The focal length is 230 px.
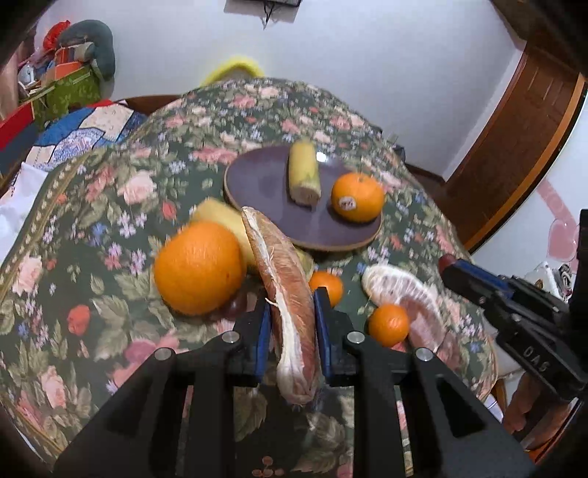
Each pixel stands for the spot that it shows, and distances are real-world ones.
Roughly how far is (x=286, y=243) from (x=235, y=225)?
0.247 feet

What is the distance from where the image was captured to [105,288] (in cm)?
12.2

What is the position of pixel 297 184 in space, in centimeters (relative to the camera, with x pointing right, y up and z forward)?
(0.3, 5.6, 23.9)

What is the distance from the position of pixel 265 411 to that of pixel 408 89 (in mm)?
1873

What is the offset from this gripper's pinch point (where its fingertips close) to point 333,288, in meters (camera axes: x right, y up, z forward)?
(0.030, -0.005, 0.041)

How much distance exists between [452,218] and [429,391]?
7.392 feet

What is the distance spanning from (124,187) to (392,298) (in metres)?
0.290

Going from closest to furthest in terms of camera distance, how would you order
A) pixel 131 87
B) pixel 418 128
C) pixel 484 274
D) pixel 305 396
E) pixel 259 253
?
pixel 305 396 → pixel 259 253 → pixel 484 274 → pixel 131 87 → pixel 418 128

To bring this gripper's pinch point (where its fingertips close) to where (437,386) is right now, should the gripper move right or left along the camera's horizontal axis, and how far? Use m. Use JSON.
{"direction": "right", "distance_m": 0.047}

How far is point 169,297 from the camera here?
0.390ft

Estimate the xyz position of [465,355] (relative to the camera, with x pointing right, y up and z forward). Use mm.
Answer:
(216, -149, 195)

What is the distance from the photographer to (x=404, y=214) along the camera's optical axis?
0.325m

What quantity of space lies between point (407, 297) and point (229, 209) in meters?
0.184

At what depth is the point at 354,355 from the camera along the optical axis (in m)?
0.071

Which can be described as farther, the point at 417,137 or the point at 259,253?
the point at 417,137

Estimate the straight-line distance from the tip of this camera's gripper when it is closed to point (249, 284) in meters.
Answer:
0.063

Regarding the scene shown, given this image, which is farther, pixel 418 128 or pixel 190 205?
pixel 418 128

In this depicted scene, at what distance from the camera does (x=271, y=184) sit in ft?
0.882

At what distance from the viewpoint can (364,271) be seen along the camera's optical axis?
221 mm

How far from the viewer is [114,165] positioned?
0.660 feet

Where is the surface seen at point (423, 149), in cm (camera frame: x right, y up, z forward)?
(118.6, 81.3, 172.5)

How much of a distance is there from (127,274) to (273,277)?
128 millimetres

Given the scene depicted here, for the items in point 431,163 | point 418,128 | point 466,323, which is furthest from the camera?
point 431,163

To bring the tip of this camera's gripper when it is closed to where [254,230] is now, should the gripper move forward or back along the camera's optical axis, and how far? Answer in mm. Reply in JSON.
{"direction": "back", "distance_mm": 22}

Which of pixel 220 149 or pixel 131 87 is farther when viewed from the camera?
pixel 131 87

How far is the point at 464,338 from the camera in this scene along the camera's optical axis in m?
0.217

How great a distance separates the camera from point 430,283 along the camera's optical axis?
238mm
